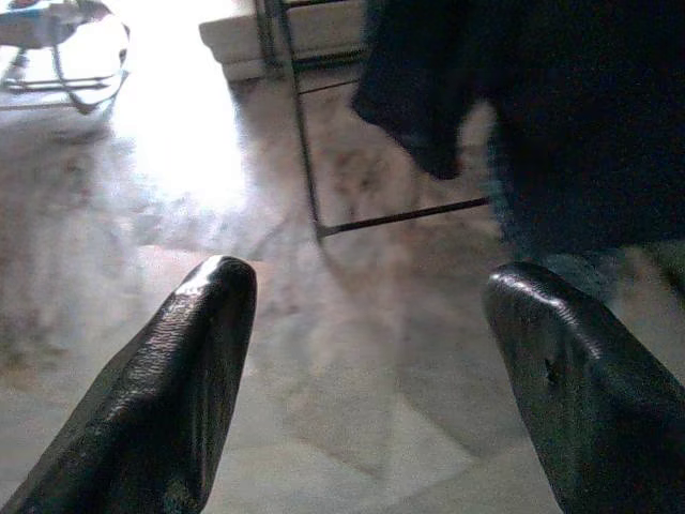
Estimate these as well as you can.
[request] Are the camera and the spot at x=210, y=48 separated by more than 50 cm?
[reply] yes
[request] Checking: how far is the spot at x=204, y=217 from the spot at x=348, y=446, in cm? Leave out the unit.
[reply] 61.1
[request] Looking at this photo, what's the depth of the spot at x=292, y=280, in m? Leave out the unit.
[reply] 0.898
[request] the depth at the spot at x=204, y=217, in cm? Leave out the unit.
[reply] 102.0
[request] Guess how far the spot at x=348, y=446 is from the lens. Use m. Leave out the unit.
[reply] 0.693
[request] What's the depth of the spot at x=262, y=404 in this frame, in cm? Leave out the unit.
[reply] 73.8
